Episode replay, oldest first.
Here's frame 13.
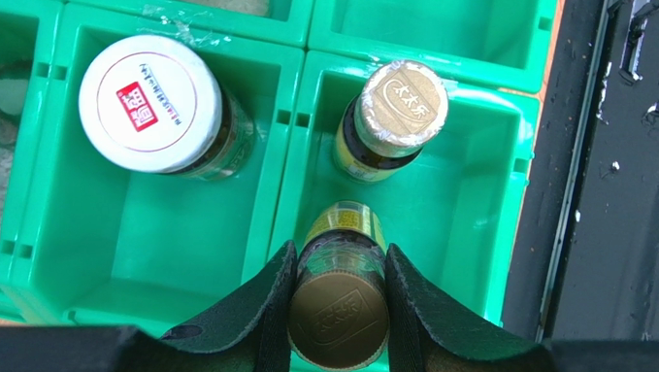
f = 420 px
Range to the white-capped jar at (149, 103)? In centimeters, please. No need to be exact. 19 cm
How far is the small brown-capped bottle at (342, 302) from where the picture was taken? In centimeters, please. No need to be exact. 11 cm
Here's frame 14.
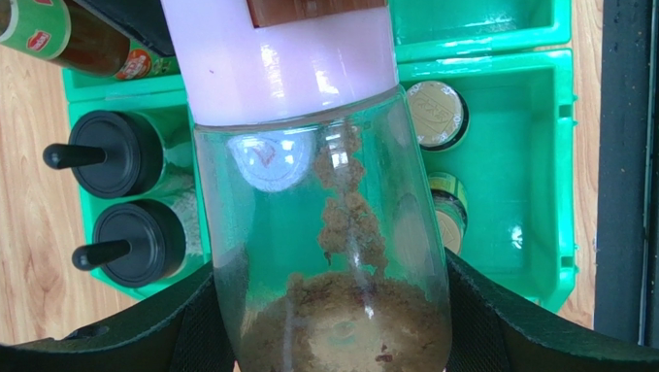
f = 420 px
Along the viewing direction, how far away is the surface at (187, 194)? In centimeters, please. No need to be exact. 33 cm
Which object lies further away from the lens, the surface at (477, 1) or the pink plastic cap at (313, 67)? the surface at (477, 1)
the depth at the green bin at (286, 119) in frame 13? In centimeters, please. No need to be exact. 21 cm
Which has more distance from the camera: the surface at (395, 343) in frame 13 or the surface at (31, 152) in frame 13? the surface at (31, 152) in frame 13
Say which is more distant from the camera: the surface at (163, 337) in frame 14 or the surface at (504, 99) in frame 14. the surface at (504, 99) in frame 14
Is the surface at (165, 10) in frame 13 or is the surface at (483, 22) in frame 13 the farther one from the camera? the surface at (483, 22) in frame 13
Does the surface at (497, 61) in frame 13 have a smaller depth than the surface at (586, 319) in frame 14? yes
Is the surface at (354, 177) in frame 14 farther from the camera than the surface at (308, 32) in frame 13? no
